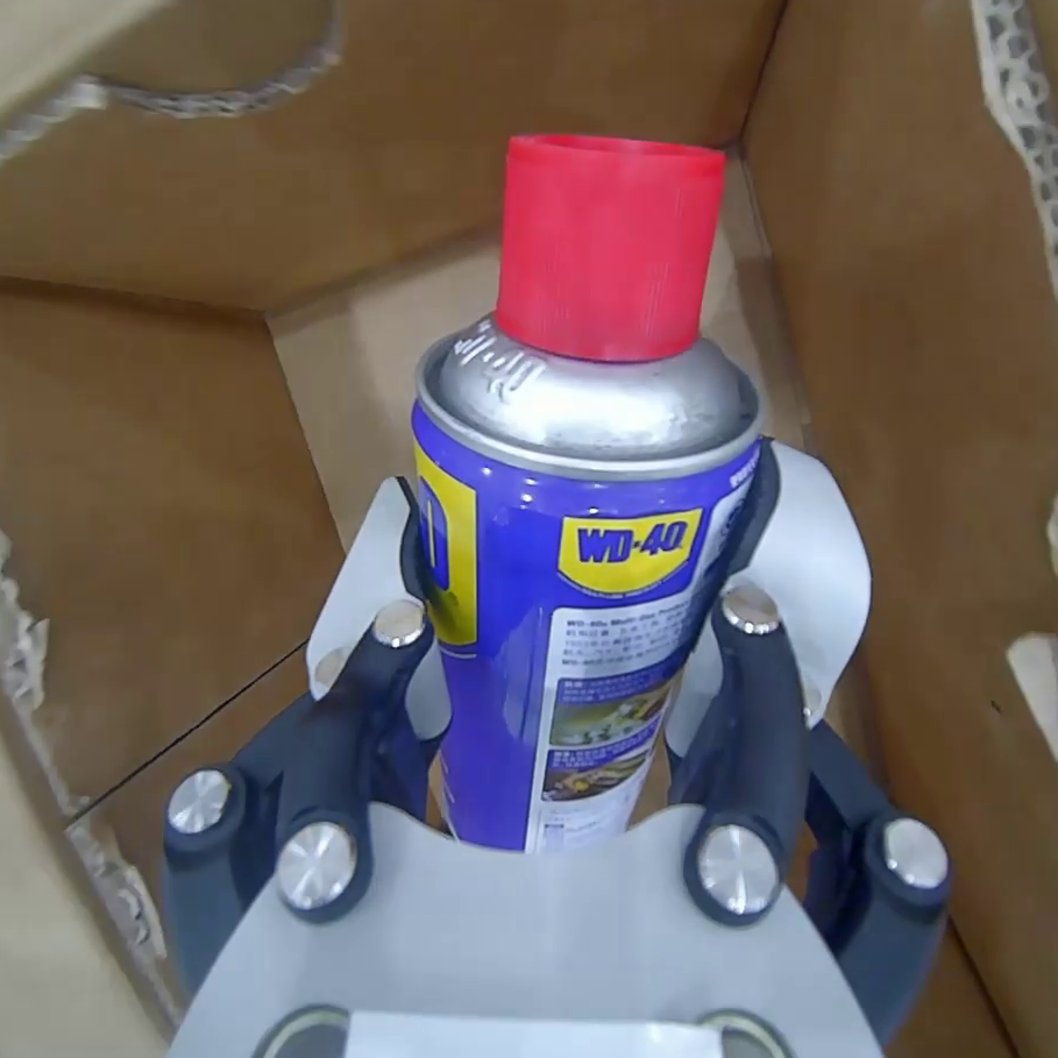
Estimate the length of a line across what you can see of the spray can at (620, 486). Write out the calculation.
True size ≈ 5.7 cm
Edge pixels: (420, 503), (750, 476)
Apparent size = sqrt((750 - 420)^2 + (503 - 476)^2) = 331 px
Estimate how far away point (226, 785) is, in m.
0.069
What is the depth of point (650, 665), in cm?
10.3
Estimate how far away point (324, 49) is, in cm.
10.3
